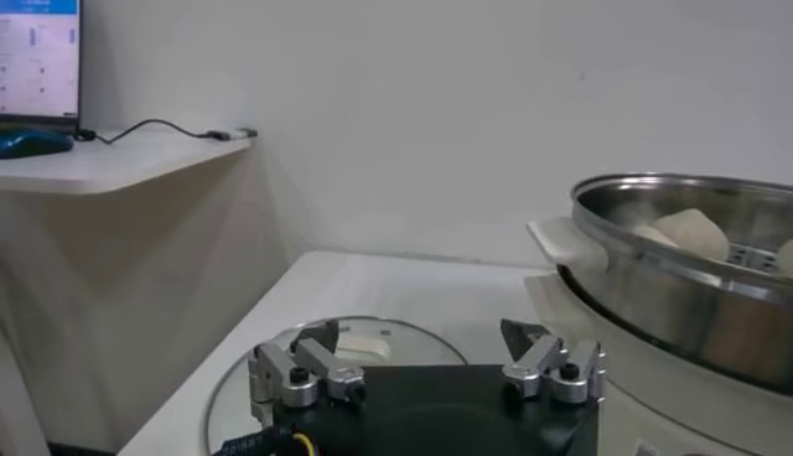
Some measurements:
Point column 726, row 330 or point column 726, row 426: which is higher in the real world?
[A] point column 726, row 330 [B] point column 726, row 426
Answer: [A]
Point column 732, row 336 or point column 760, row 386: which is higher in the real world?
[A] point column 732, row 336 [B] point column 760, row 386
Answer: [A]
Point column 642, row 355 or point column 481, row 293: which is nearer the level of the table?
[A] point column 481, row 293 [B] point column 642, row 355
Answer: [A]
